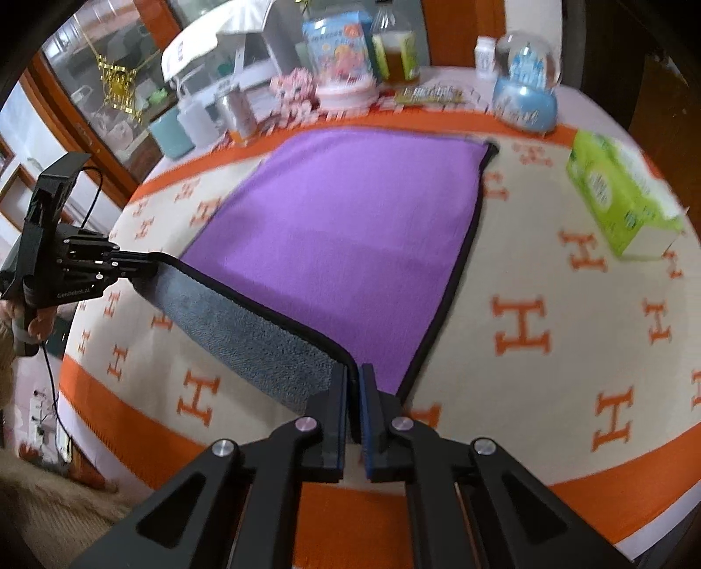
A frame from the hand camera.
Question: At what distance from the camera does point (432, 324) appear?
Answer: Approximately 18.2 centimeters.

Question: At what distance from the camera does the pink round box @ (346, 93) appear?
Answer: Approximately 33.6 centimeters.

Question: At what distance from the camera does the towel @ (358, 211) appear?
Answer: Approximately 24.2 centimeters.

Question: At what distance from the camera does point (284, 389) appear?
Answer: Approximately 14.0 centimeters.

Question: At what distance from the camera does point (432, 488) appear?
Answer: Approximately 4.8 centimeters.

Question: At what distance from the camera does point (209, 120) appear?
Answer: Approximately 41.9 centimeters.

